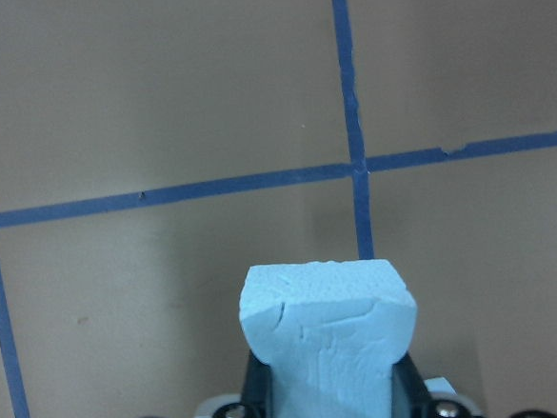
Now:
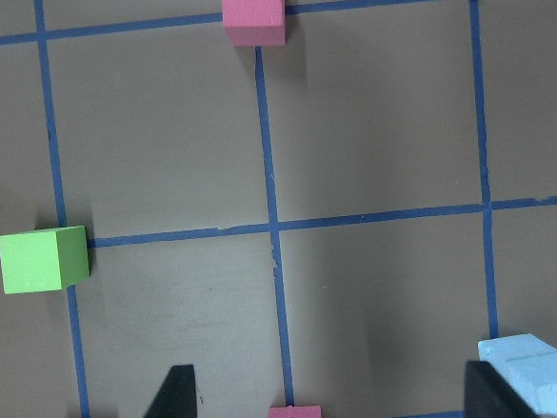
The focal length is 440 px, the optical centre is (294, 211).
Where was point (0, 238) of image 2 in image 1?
out of view
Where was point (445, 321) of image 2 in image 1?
hidden
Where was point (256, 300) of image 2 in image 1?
out of view
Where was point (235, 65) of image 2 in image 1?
out of view
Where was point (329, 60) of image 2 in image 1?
out of view
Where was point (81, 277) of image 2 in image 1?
out of view
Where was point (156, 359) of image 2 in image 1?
out of view
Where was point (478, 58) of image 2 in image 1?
out of view
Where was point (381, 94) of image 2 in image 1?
out of view
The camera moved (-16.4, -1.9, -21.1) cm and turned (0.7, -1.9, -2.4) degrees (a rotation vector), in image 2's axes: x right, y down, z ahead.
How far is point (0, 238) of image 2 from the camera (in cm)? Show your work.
Match in image 1: out of view, so can't triangulate
Depth by eye: about 44.2 cm
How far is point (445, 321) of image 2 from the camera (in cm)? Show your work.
Match in image 1: hidden, so can't triangulate
Depth by eye: about 50.3 cm
